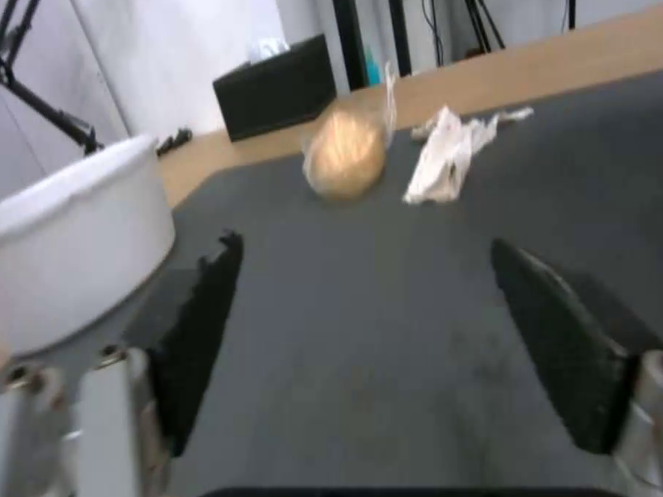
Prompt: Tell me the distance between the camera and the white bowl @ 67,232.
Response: Estimated at 31.6 cm.

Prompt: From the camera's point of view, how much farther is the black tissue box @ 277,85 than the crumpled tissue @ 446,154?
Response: The black tissue box @ 277,85 is farther by 33.4 cm.

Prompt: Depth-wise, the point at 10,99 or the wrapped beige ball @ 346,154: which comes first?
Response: The wrapped beige ball @ 346,154 is nearer.

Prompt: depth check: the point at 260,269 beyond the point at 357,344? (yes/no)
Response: Yes

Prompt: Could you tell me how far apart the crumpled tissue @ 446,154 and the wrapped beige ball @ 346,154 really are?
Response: roughly 9.6 cm

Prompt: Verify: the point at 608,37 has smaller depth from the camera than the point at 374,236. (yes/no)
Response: No

